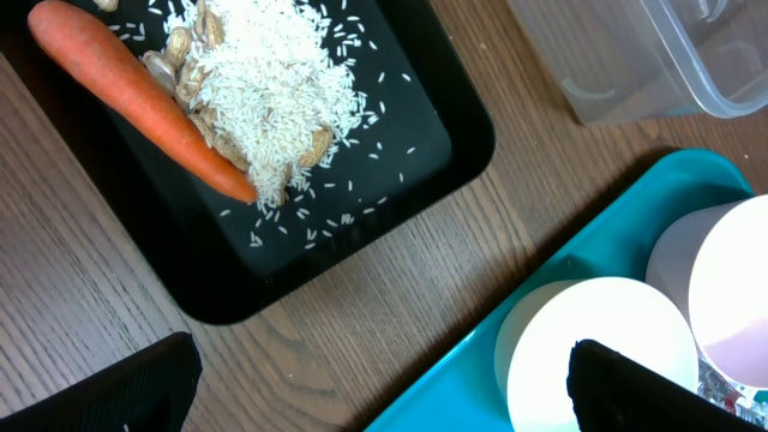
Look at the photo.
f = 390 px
Only counting the approach direction, the black tray @ <225, 277> is forward of the fingertip plane by 11.7 centimeters.
Aligning the TCP with the carrot @ <73, 36> requires a shift to the left.
The lateral move that lines the hand up with the black tray @ <225, 277> is 9.4 centimeters left.
Seen from the wrist camera, the carrot @ <73, 36> sits off the gripper axis vertically, at 6.9 centimeters up.
